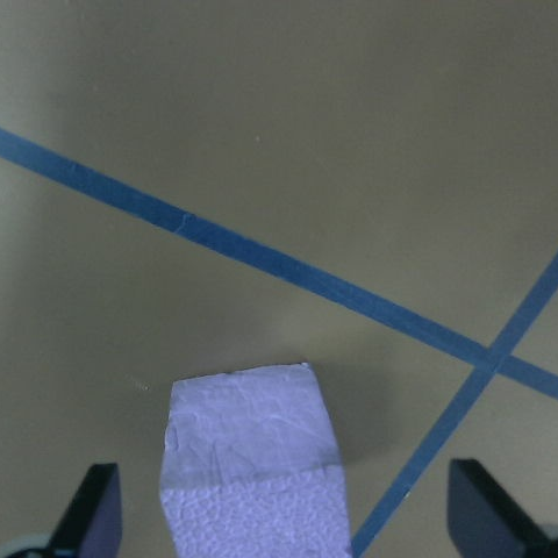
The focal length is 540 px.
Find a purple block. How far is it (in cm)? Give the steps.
Position in the image: (254, 465)
Edges: (161, 473), (340, 459)
Apparent size = sqrt((340 - 161)**2 + (473 - 459)**2) = 180 px
True size ~ 5.9 cm
Distance = focal length * true size / apparent size = 540 * 5.9 / 180 = 17.7 cm
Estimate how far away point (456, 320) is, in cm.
22.1
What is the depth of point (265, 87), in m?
0.188
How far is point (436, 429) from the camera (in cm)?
24.0
